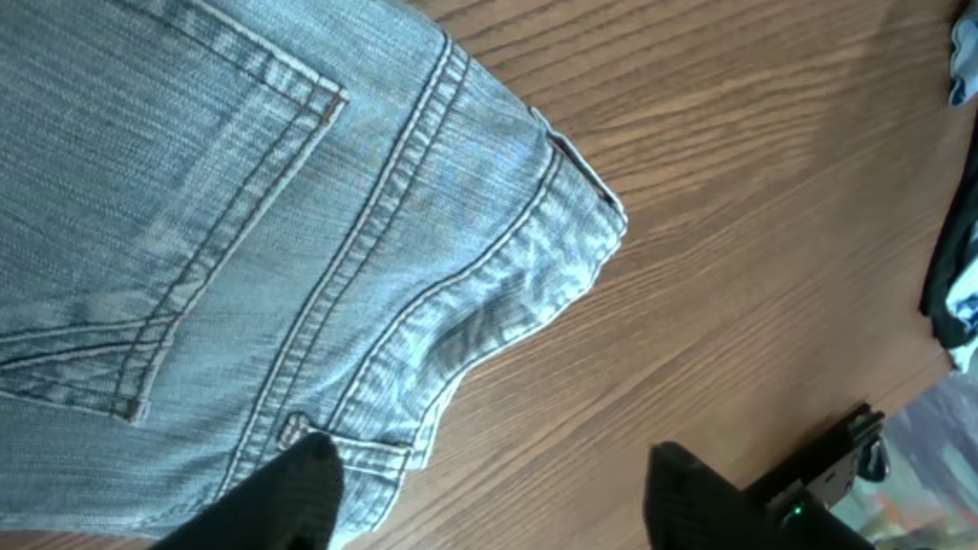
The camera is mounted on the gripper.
In image terms, is the faded light-blue denim shorts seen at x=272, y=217 left of the end effector?
A: No
B: Yes
B
Approach-axis distance from fingertips to the faded light-blue denim shorts, please.
A: 0.068 meters
B: 0.159 meters
C: 0.104 meters
D: 0.044 meters
C
